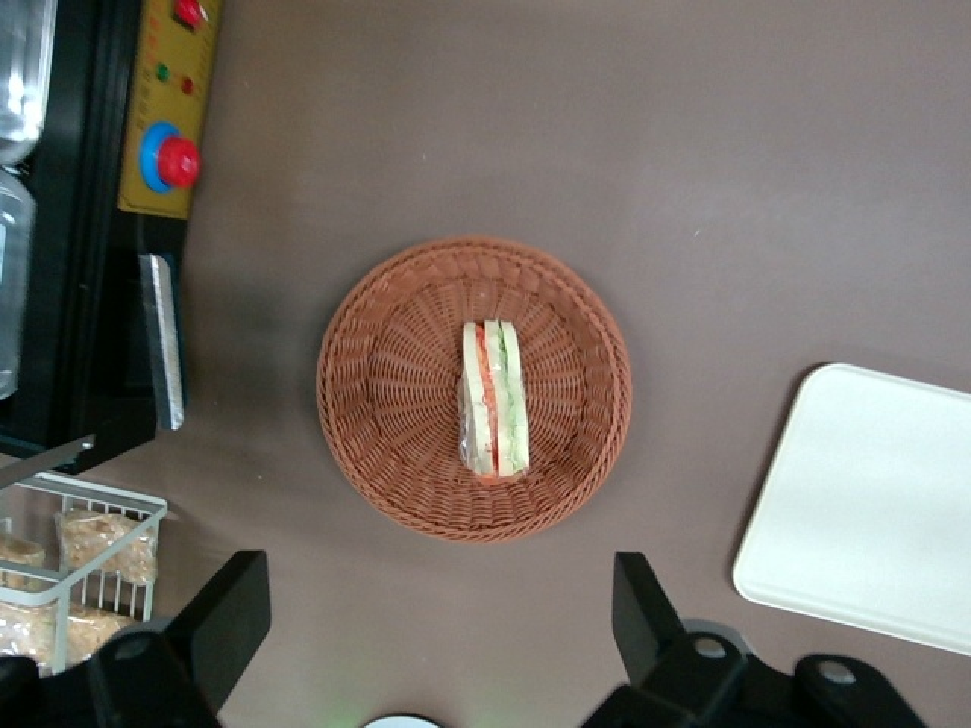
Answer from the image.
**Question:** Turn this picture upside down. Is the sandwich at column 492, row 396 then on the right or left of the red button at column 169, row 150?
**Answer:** left

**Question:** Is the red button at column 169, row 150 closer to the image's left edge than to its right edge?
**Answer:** yes

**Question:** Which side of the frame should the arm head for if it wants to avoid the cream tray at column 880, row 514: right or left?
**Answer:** left

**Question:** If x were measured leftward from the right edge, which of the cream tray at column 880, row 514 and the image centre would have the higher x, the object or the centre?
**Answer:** the centre

